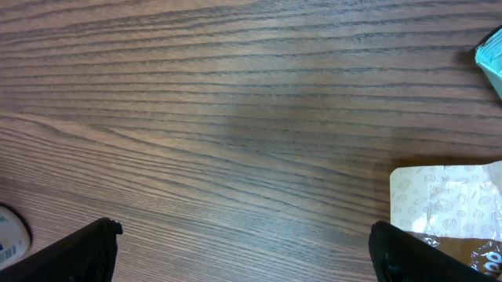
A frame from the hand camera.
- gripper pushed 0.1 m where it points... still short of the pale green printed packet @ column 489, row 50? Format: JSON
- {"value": false}
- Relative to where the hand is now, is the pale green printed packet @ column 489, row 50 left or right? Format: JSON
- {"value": "right"}
